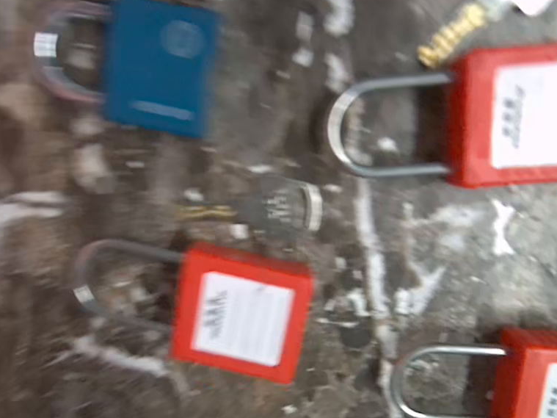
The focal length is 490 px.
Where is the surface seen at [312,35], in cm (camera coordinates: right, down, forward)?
(1.1, -5.3, 17.9)

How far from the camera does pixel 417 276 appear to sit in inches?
7.35

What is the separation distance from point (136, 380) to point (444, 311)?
12.5cm

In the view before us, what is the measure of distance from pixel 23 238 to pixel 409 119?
150 millimetres

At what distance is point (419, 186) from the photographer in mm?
183

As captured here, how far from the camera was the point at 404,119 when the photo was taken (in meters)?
0.18

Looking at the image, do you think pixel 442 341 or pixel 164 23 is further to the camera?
pixel 442 341

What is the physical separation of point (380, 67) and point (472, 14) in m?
0.03

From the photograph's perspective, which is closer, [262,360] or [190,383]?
[262,360]

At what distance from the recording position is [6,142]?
18.4 centimetres

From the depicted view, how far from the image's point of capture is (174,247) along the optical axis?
0.615 feet

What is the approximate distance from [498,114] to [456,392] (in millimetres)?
98

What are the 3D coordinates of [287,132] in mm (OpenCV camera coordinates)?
(3, -24, 182)

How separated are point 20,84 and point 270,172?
3.76 inches

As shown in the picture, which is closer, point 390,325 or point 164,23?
point 164,23

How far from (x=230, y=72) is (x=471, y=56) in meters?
0.08

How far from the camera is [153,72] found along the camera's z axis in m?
0.17

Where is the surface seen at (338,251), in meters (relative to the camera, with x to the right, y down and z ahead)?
(0.022, 0.016, 0.186)

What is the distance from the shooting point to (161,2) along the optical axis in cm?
16.7

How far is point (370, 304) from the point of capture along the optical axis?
7.41 inches

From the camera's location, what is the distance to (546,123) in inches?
6.30
